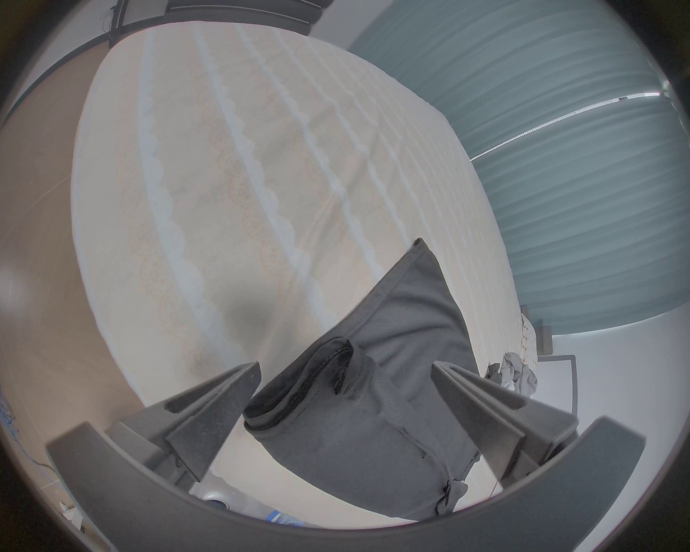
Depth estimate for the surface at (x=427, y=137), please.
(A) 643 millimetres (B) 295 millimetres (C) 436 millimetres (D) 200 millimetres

C

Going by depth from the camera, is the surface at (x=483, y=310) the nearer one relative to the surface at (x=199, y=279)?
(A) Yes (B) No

B

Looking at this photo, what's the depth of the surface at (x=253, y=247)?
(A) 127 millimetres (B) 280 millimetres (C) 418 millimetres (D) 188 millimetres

A

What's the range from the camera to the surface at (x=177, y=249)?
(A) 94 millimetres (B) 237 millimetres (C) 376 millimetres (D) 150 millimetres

A

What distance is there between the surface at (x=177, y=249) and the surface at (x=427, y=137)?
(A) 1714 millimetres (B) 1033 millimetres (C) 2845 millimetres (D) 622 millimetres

D

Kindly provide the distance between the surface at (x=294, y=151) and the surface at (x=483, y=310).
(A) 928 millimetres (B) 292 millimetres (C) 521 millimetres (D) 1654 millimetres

C

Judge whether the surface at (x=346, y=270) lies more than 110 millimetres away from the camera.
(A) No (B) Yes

B

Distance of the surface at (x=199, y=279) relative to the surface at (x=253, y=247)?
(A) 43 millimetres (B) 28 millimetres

A

